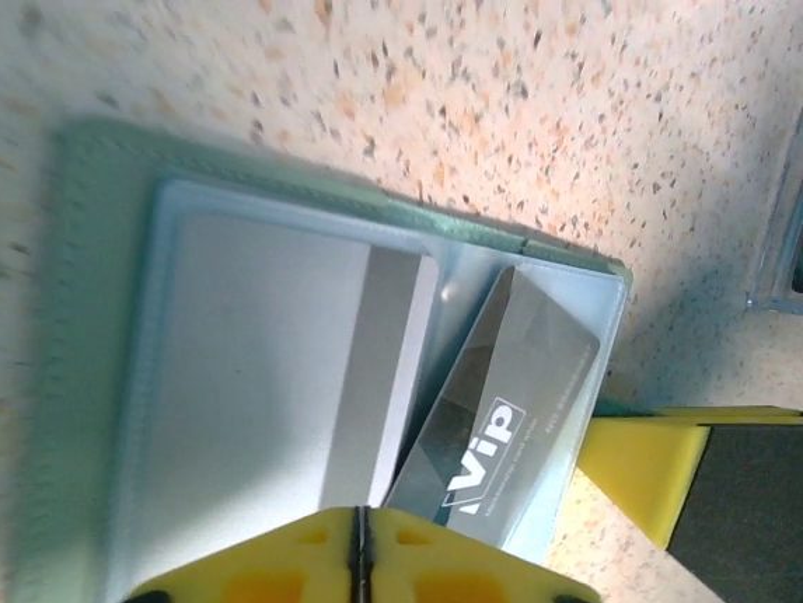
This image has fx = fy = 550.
Suppose the dark grey plastic VIP card near (481, 452) and the grey-green folding wallet near (112, 161) swapped positions. From the camera's view, which side of the dark grey plastic VIP card near (481, 452) would the grey-green folding wallet near (112, 161) sit on, right or left?
A) right B) left
-> A
If a depth map placed the grey-green folding wallet near (112, 161) at the distance where the dark grey plastic VIP card near (481, 452) really is, would the mapped distance for the grey-green folding wallet near (112, 161) be too low or too high?
A) too high B) too low
-> A
Knock the dark grey plastic VIP card near (481, 452) into the grey-green folding wallet near (112, 161): which way does the grey-green folding wallet near (112, 161) go on camera, left or right?
A) left B) right
-> A
